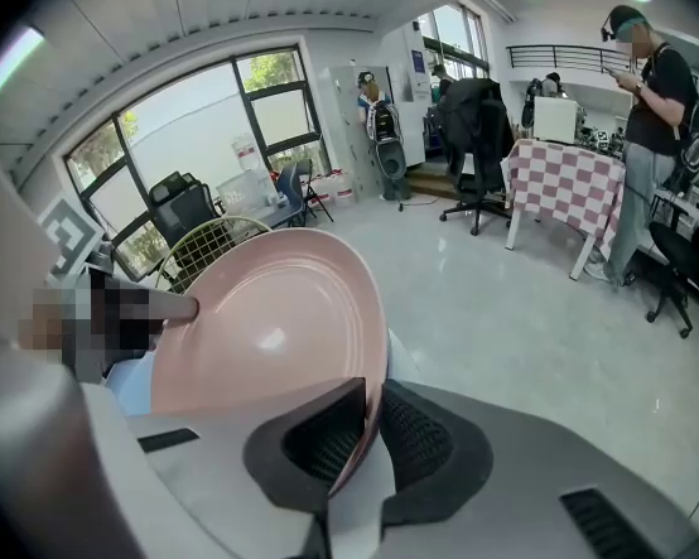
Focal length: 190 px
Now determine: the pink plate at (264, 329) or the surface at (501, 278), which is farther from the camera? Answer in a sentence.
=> Between the pink plate at (264, 329) and the surface at (501, 278), the object deeper in the scene is the surface at (501, 278).
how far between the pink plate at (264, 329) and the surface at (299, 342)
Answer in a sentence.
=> A string stretched from the pink plate at (264, 329) to the surface at (299, 342) would measure 42 millimetres.
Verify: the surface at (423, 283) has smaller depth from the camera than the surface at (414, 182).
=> yes
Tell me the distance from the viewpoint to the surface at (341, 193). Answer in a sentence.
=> From where the picture was taken, the surface at (341, 193) is about 2456 millimetres away.
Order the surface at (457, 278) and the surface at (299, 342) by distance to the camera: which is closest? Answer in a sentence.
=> Depth-wise, of the surface at (457, 278) and the surface at (299, 342), the nearer is the surface at (299, 342).
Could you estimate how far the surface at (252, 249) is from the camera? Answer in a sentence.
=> The camera depth at the surface at (252, 249) is 203 millimetres.
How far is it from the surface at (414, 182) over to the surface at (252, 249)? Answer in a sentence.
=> Between the surface at (414, 182) and the surface at (252, 249), the distance is 2697 millimetres.
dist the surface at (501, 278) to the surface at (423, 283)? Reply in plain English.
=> Straight-line distance, the surface at (501, 278) to the surface at (423, 283): 492 millimetres.
